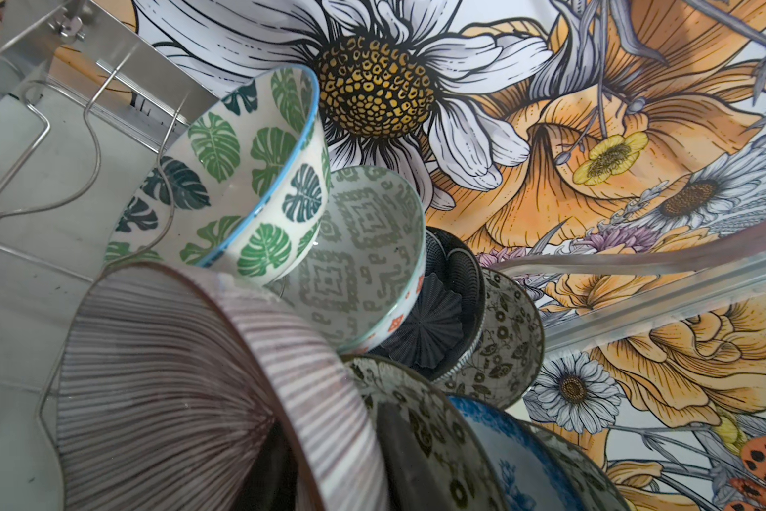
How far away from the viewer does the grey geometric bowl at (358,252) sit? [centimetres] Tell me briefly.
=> That's 23.4 cm.
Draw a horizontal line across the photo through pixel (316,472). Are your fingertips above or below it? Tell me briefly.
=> In the photo, the fingertips are above pixel (316,472).
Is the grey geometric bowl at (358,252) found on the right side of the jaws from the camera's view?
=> yes
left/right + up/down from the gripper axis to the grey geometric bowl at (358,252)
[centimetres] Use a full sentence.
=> It's 1.8 cm to the right and 3.0 cm down in the gripper's frame.
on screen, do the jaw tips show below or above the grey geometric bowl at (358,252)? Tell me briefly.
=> The jaw tips appear below the grey geometric bowl at (358,252) in the image.
